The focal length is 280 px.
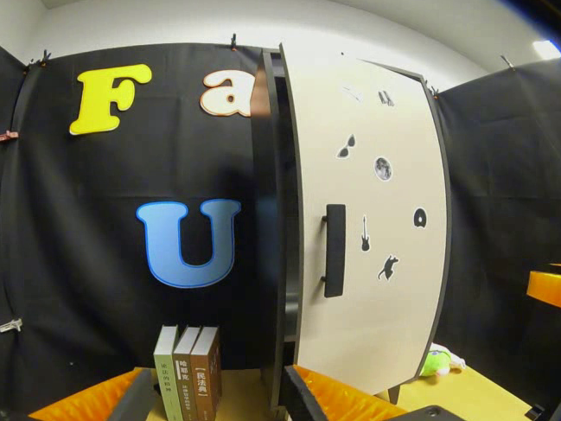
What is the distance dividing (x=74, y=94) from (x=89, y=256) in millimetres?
645

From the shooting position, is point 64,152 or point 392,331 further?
point 64,152

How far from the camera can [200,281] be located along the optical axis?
809 millimetres

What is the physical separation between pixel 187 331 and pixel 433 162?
2.389 feet

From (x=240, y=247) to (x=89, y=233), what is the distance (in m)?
0.481

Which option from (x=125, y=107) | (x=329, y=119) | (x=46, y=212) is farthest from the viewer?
(x=125, y=107)

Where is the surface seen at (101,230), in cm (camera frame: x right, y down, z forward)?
(-53.5, 5.7, 70.4)

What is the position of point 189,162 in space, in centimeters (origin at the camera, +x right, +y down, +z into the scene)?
(-27.7, -17.5, 82.3)

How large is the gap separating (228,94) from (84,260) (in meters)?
0.786

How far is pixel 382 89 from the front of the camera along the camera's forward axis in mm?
483

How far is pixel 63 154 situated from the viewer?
0.659m

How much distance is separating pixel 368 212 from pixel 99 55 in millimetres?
1074

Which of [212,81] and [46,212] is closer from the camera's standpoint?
[46,212]

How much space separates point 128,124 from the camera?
0.759m

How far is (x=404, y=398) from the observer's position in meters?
0.562

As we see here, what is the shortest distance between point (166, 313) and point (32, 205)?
1.966 feet

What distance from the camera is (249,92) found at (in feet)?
2.953

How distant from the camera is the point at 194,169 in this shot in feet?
2.711

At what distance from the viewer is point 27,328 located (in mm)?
511

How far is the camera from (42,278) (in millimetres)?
592

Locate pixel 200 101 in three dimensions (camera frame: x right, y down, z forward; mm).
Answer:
(-250, -429, 849)

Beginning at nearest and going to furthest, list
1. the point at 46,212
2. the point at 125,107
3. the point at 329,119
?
the point at 329,119 < the point at 46,212 < the point at 125,107
